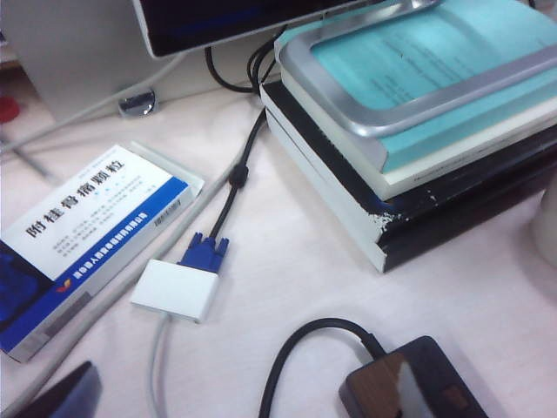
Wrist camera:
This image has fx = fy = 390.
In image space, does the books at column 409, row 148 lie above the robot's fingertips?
yes
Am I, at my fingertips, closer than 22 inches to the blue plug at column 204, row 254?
yes
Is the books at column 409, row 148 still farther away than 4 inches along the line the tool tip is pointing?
yes
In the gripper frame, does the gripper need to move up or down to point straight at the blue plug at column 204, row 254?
down
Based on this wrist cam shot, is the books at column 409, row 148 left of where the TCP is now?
no
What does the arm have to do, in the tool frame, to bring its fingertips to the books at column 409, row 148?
right 4.0 inches, down 1.1 inches, forward 8.9 inches
